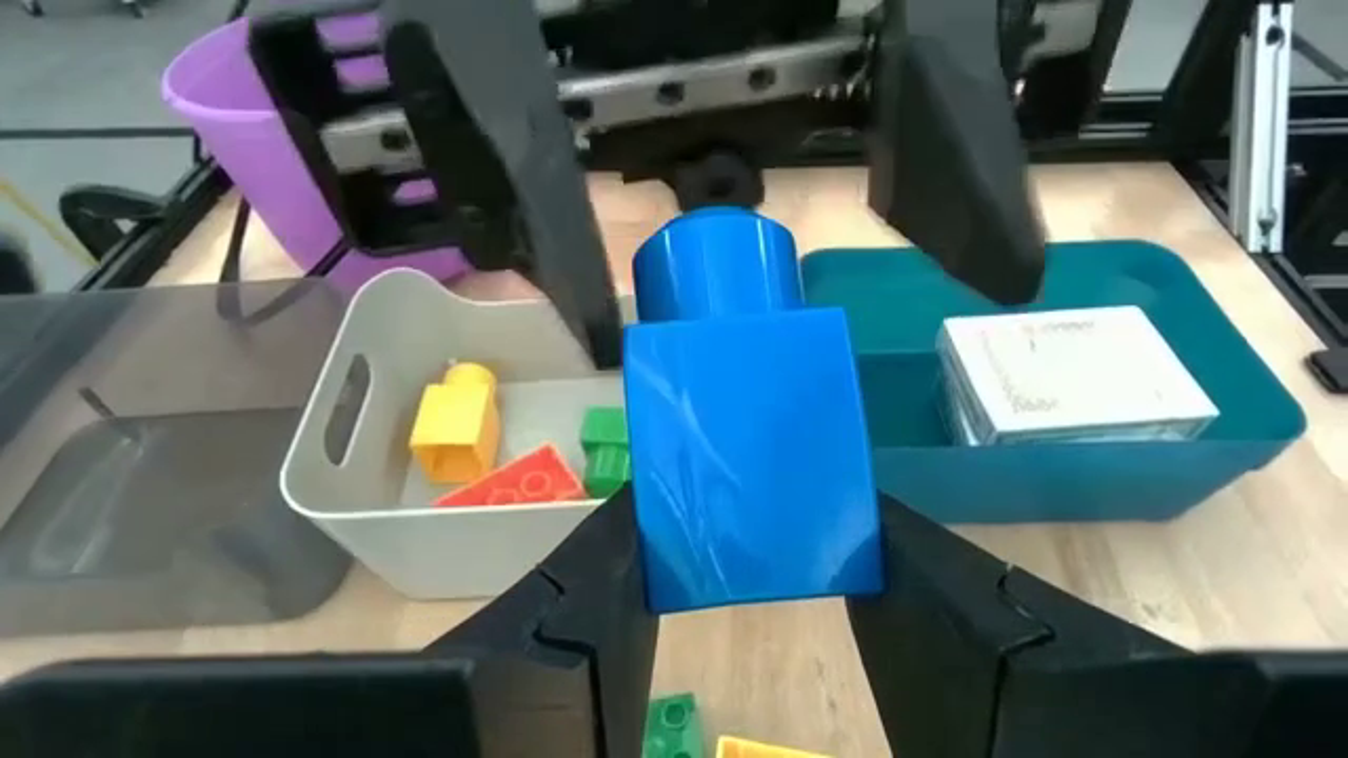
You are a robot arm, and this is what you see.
In this photo, the way the blue block at <746, 420> must go, left or right, to reach the teal tray at <1056, 481> is right.
compared to the white bin at <451, 554>, the blue block at <746, 420> is more to the right in this shot.
Toward the blue block at <746, 420>, the white bin at <451, 554> must move in the image in this vertical direction: up.
